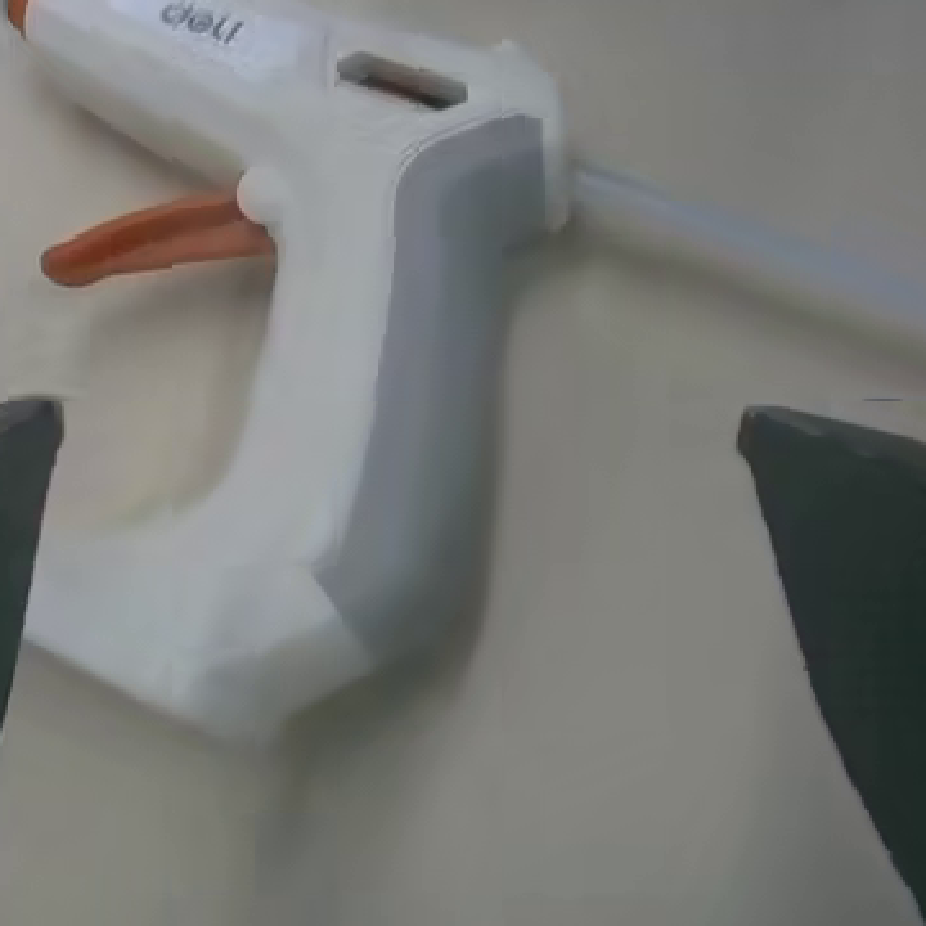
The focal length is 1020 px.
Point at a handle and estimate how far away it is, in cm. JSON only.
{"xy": [327, 554], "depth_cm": 13.5}
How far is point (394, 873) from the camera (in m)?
0.147
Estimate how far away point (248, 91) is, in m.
0.173
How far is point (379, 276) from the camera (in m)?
0.149
